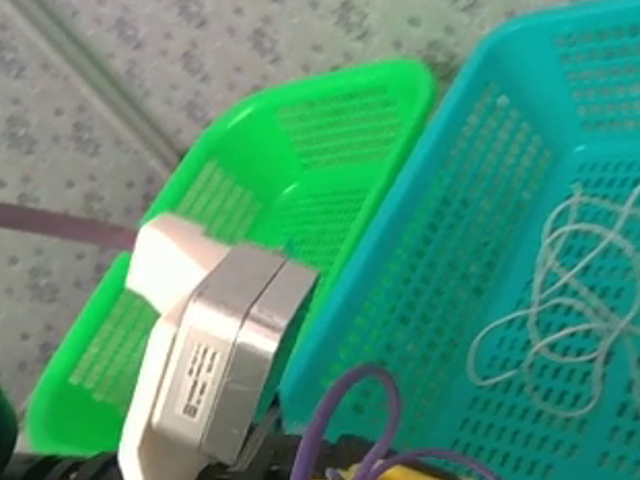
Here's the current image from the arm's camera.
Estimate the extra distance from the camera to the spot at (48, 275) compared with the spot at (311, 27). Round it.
15cm
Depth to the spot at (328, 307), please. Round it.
47cm
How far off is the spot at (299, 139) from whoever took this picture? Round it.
75cm
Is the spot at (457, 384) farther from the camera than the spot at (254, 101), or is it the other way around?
The spot at (254, 101)
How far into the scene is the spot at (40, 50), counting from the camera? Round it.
92cm
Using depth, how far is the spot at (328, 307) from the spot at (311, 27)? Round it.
38cm
